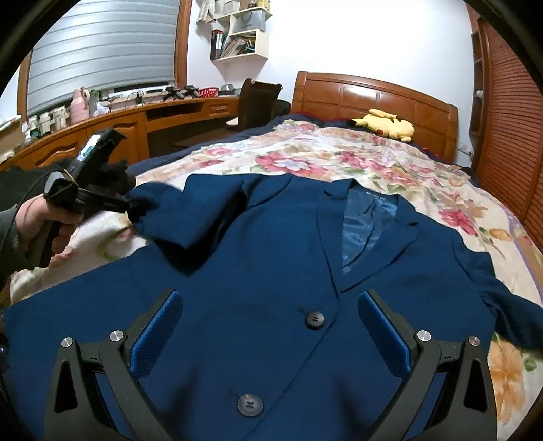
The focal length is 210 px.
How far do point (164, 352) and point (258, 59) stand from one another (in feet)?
7.369

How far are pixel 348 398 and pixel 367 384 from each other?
2.1cm

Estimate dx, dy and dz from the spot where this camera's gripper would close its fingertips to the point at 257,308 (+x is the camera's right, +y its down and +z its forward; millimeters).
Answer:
(-12, 38, 63)

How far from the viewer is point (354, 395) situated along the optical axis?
11.7 cm

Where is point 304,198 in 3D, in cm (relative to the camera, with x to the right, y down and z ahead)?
(6.8, -6.3, 39.4)

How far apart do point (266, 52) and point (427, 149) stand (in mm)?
1652

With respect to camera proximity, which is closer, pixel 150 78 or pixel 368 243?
pixel 368 243

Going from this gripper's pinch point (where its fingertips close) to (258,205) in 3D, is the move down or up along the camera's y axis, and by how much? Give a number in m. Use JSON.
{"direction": "up", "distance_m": 0.080}

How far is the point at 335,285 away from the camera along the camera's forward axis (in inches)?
8.80

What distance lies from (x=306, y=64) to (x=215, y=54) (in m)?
0.906

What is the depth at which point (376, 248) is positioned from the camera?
10.79 inches

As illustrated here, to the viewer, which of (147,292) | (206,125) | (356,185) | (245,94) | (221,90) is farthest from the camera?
(221,90)

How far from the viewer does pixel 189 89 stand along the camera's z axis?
4.309 feet

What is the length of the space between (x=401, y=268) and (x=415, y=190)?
41.1cm

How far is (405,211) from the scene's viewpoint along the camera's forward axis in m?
0.358

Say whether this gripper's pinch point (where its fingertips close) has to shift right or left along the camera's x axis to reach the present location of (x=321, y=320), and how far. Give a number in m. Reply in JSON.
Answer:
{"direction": "right", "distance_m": 0.049}

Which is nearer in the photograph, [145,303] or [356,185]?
[145,303]

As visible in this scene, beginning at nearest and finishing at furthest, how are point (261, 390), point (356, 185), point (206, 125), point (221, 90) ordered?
1. point (261, 390)
2. point (356, 185)
3. point (206, 125)
4. point (221, 90)

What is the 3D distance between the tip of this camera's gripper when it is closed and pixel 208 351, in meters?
0.084

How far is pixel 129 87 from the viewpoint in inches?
41.96

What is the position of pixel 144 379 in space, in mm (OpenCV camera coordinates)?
(-101, 121, 115)

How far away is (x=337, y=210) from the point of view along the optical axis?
0.357 metres

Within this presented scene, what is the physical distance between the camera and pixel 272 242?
0.913 ft

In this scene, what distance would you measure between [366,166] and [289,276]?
0.624m

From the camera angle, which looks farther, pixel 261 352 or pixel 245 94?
pixel 245 94

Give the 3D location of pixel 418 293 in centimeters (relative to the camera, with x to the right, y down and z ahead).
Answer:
(18.2, 7.6, 19.9)

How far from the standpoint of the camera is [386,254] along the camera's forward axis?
26.2 cm
